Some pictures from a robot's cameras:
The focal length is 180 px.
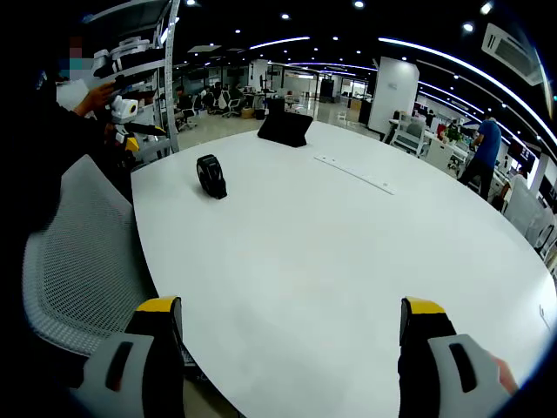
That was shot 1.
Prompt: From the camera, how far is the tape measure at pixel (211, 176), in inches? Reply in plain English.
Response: 15.2 in or so.

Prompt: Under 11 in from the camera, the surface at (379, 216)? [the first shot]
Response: no

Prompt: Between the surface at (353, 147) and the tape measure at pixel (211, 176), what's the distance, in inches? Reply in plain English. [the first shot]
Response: Around 25.9 in, point to point.

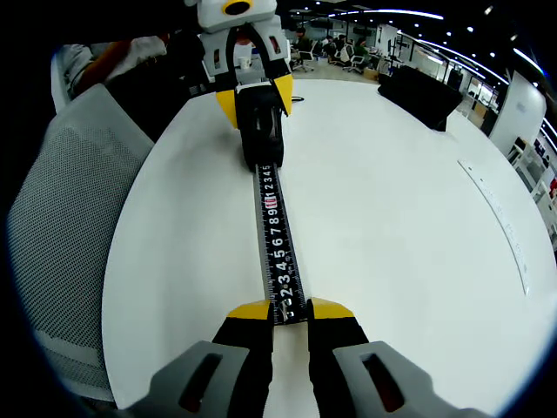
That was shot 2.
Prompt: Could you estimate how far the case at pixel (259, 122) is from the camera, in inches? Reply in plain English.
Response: It's about 6.6 in away.

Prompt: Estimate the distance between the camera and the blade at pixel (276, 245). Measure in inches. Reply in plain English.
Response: The blade at pixel (276, 245) sits about 5.6 in away.

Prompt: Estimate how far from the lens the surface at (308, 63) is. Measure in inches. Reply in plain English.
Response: 136.7 in.

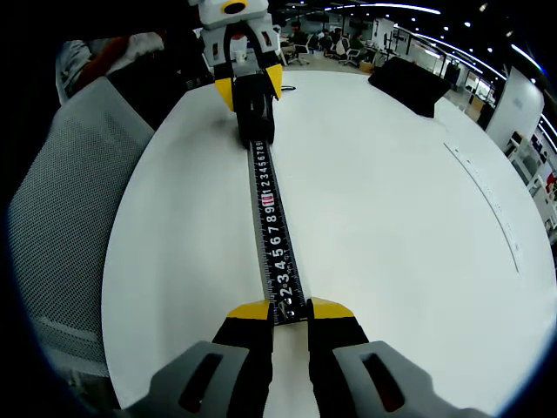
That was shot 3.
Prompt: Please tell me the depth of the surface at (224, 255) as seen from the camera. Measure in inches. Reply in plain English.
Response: I'd say 5.8 in.

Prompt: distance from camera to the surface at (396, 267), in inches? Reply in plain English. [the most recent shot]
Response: 5.3 in from the camera.

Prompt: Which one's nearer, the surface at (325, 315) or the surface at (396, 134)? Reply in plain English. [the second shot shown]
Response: Should be the surface at (325, 315).

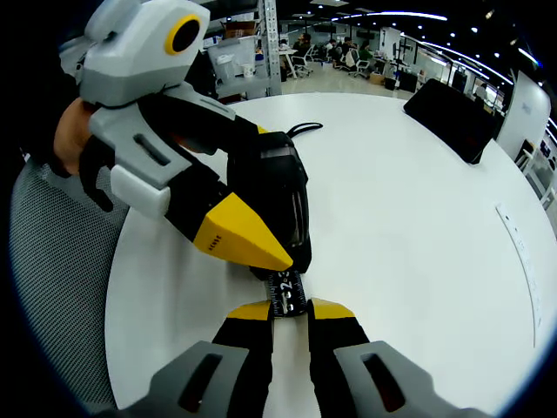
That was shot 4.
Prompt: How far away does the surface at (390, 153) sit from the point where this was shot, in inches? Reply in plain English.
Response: Close to 9.0 in.

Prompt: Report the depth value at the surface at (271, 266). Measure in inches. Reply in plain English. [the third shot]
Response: Close to 5.2 in.

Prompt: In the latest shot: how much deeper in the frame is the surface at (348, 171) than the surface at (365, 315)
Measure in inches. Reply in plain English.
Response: Just about 3.7 in.

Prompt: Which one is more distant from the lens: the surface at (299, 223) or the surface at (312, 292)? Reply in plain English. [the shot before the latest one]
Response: Farther: the surface at (299, 223)

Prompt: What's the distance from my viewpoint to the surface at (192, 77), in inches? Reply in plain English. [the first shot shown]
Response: 165.4 in.

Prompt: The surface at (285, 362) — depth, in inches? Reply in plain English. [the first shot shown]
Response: About 6.7 in.

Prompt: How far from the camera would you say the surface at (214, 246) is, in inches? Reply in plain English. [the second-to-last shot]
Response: The camera is 6.0 in from the surface at (214, 246).

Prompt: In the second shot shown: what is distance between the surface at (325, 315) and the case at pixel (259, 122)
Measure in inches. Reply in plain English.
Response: Just about 6.8 in.

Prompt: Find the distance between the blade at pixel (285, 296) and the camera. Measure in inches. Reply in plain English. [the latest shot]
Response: 4.4 in, roughly.

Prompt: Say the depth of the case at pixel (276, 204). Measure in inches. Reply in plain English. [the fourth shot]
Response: I'd estimate 3.8 in.

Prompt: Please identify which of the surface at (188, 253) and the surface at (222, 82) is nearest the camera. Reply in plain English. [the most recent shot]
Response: Pretty sure it's the surface at (188, 253).

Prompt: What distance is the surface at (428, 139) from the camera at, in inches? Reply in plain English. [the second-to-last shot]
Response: It's about 10.0 in away.

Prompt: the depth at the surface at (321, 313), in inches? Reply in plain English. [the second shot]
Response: About 3.3 in.

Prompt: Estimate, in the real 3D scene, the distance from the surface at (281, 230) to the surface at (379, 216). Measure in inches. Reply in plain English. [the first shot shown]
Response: It comes to 9.3 in.

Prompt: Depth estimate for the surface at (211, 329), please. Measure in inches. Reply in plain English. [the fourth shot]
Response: I'd say 4.5 in.

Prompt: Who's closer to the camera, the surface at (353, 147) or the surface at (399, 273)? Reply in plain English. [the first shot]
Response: That's the surface at (399, 273).

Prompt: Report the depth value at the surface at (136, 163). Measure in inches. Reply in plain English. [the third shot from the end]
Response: Roughly 10.0 in.

